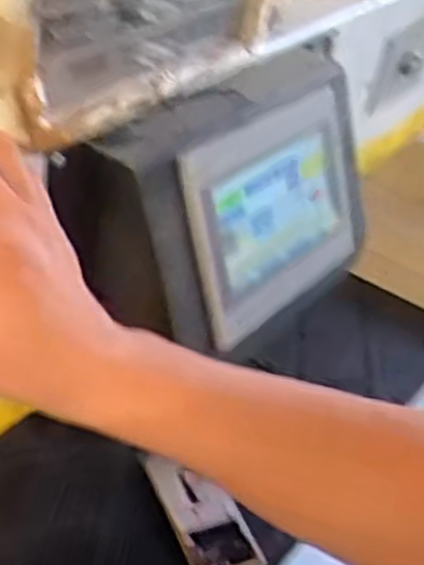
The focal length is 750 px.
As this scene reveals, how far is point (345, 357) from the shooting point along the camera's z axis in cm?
109.7

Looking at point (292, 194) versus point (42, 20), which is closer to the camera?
point (42, 20)

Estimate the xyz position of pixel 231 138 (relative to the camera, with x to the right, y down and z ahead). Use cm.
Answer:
(1.3, -10.5, 54.4)

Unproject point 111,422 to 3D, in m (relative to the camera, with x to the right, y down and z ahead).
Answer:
(-0.050, 0.069, 0.363)

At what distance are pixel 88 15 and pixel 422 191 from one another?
2.918ft

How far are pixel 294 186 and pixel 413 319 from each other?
0.618 m

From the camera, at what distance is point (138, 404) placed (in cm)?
36.5

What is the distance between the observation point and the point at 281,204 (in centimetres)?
60.3

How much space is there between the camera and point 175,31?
537mm

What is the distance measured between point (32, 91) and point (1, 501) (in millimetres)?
510

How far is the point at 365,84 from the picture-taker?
897 millimetres

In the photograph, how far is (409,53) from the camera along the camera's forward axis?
94.0cm

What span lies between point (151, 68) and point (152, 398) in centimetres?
25.7

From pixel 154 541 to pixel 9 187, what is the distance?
556 millimetres

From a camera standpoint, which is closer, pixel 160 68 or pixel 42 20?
pixel 42 20

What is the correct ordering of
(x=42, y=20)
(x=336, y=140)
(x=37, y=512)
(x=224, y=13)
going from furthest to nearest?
(x=37, y=512) → (x=336, y=140) → (x=224, y=13) → (x=42, y=20)

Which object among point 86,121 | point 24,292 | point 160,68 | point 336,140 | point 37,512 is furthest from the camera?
point 37,512

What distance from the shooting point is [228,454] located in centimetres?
37.3

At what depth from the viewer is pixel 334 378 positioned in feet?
3.562

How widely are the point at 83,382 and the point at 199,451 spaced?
68 millimetres

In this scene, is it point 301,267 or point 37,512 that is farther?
point 37,512

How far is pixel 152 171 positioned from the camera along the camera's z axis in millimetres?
496

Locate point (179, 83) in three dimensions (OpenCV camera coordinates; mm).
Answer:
(-24, -144, 540)
